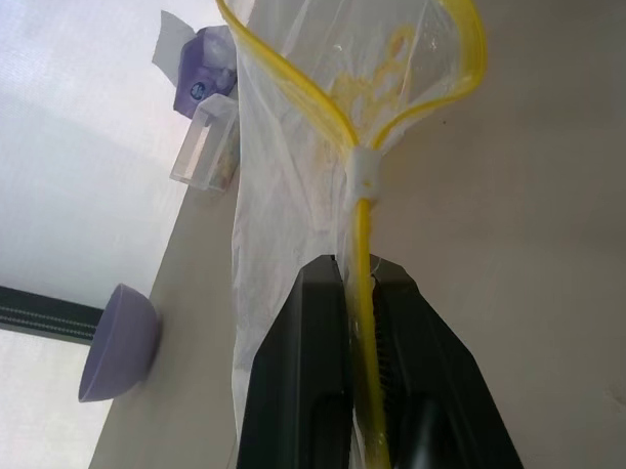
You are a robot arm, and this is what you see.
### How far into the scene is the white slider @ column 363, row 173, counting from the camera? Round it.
The range from the camera to the white slider @ column 363, row 173 is 8 centimeters.

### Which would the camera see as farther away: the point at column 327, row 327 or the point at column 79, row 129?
Out of the point at column 327, row 327 and the point at column 79, row 129, the one further from the camera is the point at column 79, row 129.

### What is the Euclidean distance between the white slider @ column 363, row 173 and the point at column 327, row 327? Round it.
The distance from the white slider @ column 363, row 173 to the point at column 327, row 327 is 3 centimeters.

